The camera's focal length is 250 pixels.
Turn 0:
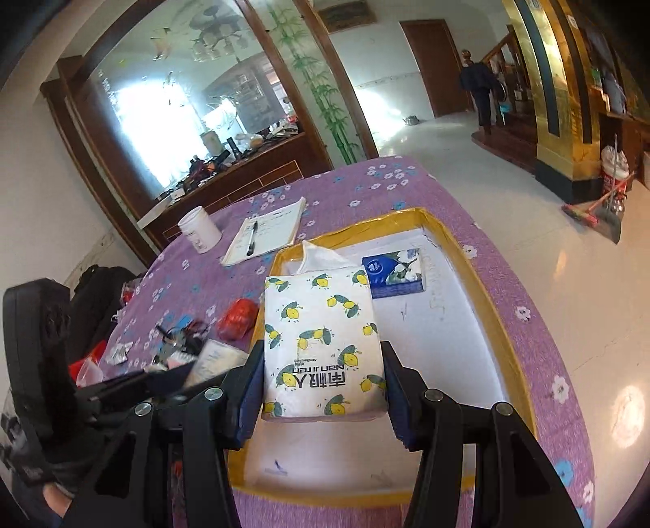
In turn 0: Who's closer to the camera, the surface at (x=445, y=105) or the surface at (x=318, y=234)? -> the surface at (x=318, y=234)
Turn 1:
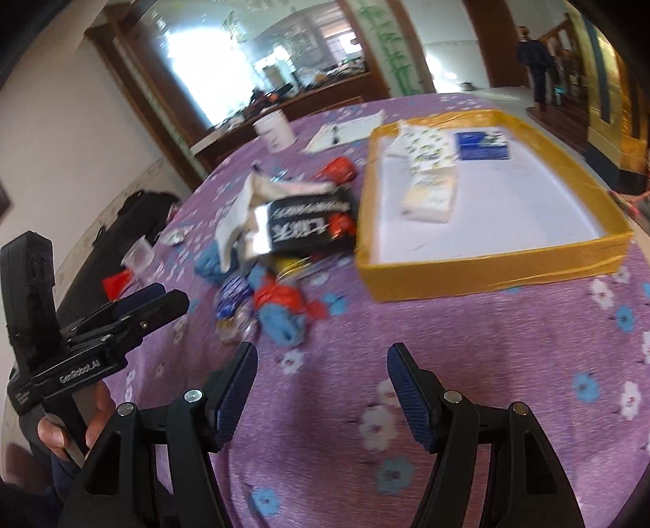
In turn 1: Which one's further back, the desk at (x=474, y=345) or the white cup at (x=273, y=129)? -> the white cup
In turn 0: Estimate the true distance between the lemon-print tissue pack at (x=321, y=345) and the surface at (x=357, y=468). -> 5.5 in
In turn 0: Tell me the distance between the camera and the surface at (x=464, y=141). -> 92.0 in
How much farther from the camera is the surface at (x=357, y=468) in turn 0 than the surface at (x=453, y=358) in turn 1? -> 1.0 in
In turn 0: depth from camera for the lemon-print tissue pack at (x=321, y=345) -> 4.0 in
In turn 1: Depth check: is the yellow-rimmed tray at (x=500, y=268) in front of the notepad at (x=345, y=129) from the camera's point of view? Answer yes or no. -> yes
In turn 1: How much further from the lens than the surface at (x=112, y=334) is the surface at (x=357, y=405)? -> 1.7 in
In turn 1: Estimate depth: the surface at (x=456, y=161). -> 10.3 in
